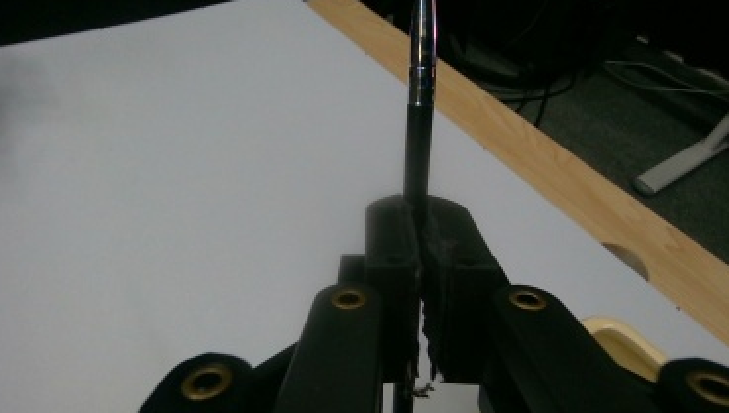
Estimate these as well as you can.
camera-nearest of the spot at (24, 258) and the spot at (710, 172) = spot at (24, 258)
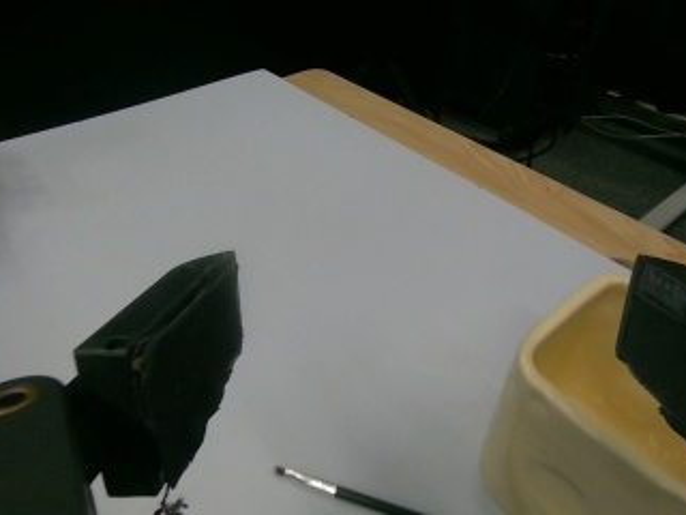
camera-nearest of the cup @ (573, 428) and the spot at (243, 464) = cup @ (573, 428)
